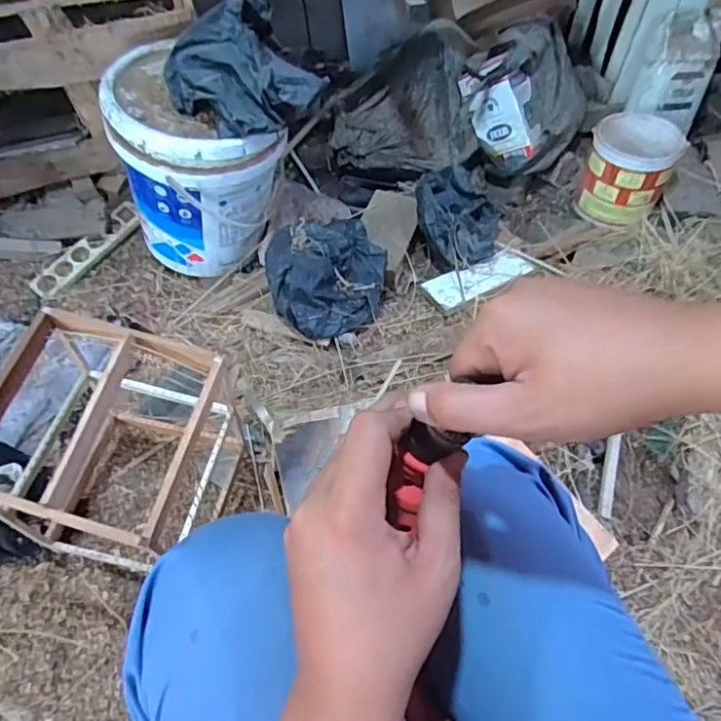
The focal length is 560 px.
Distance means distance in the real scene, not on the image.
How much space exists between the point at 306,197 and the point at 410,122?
1.143 ft

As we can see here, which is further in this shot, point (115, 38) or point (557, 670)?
point (115, 38)

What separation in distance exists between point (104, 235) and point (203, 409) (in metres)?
0.76

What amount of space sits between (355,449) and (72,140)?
1219 millimetres

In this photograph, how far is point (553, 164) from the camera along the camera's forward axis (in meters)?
1.31

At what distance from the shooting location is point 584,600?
345mm

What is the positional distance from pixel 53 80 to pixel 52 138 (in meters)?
0.23

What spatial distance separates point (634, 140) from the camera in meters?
1.22

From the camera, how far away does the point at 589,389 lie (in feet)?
0.79

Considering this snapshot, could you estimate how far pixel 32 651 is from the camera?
2.462 ft

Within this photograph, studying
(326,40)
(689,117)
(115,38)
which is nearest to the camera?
(115,38)

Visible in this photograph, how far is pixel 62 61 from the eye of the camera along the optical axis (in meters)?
1.00

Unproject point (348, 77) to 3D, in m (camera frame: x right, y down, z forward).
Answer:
(-0.036, -0.839, 1.654)

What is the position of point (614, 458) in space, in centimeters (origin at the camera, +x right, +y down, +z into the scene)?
(43.5, 16.8, 95.7)

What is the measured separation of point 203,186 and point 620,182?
34.05 inches

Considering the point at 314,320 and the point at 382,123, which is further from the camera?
the point at 382,123

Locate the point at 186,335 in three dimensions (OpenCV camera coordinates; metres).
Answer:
(-0.338, -0.048, 1.085)

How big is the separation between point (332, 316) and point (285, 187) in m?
0.31

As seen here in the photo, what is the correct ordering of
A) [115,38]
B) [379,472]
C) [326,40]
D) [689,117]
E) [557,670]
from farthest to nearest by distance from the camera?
[326,40] → [689,117] → [115,38] → [557,670] → [379,472]

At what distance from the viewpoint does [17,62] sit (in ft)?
3.27

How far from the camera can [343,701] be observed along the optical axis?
0.798 ft

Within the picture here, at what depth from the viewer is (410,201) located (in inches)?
48.56

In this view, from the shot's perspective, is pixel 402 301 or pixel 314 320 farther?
pixel 402 301
